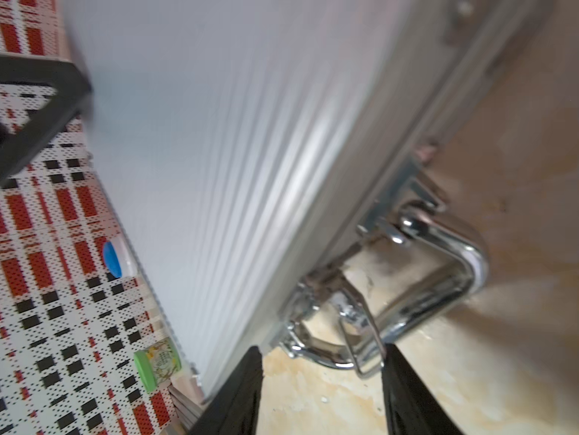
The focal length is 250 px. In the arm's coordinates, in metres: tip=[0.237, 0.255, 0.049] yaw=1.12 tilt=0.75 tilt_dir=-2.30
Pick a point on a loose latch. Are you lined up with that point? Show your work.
Loose latch: pixel (361, 341)
Where the gripper would land if it went straight down: (369, 315)
Error right in the picture ≈ 0.000 m
Error up in the picture ≈ -0.010 m
Picture right, in the arm's axes = (cos(yaw), sin(yaw)) = (cos(1.12), sin(1.12)) = (0.436, 0.900)
Picture up, in the arm's axes = (-sin(yaw), cos(yaw)) = (-0.900, 0.436)
Move = error right × picture right + error up × picture up = 0.000 × (0.436, 0.900) + (-0.010) × (-0.900, 0.436) = (0.009, -0.004) m
Target = tip + move = (0.237, 0.255) + (0.009, -0.004) = (0.246, 0.251) m
Distance to move = √(0.009² + (-0.004)²) = 0.010 m
Lined up (within 0.02 m)? 0.010 < 0.02, so yes
